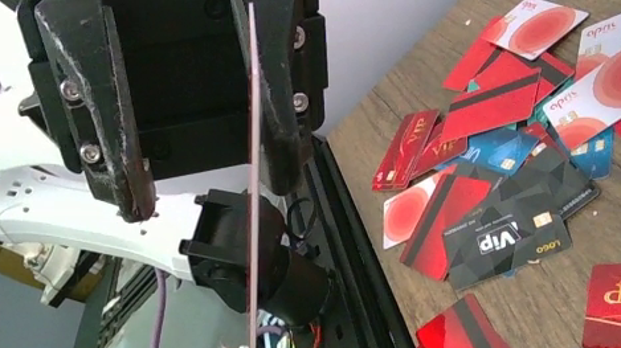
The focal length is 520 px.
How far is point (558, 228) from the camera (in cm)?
34.0
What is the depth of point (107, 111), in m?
0.118
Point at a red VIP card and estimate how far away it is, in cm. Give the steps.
Position in the image: (396, 168)
Opposite edges: (387, 189), (424, 112)
Apparent size = √((424 − 387)² + (189 − 112)²) = 85 px
Real size ≈ 8.9 cm
Distance = focal length × real size ÷ apparent size = 520 × 8.9 ÷ 85 = 54.4 cm
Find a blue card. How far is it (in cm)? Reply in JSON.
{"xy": [593, 155], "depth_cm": 34.7}
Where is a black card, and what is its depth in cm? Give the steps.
Position in the image: (505, 234)
Opposite edges: (446, 252), (556, 211)
Apparent size = √((556 − 446)² + (252 − 211)²) = 117 px
Real size ≈ 8.3 cm
Distance = focal length × real size ÷ apparent size = 520 × 8.3 ÷ 117 = 36.9 cm
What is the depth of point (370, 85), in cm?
71.2
